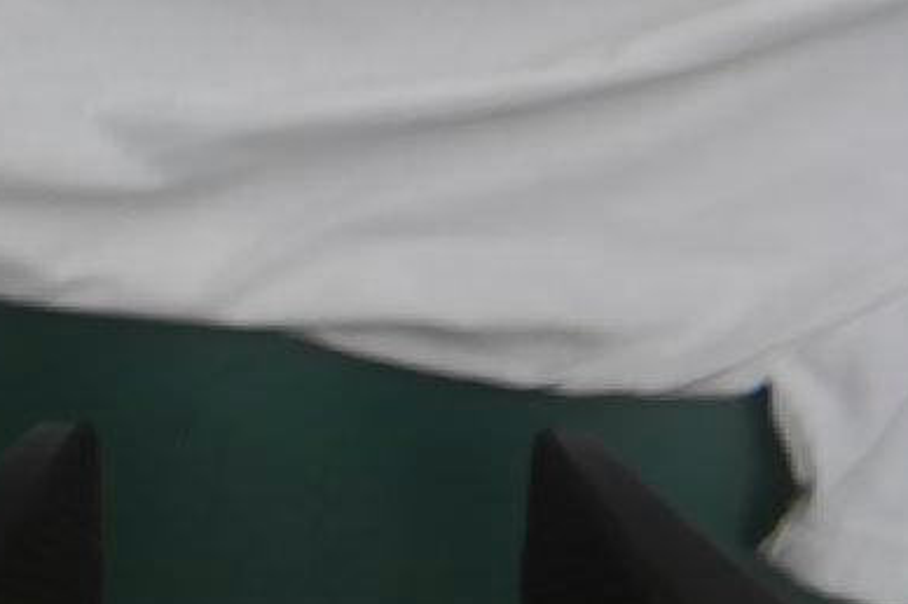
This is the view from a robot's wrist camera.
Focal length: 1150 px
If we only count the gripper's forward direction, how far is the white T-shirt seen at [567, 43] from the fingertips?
22.4 centimetres.
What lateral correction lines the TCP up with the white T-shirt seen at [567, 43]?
Right 7.4 centimetres.
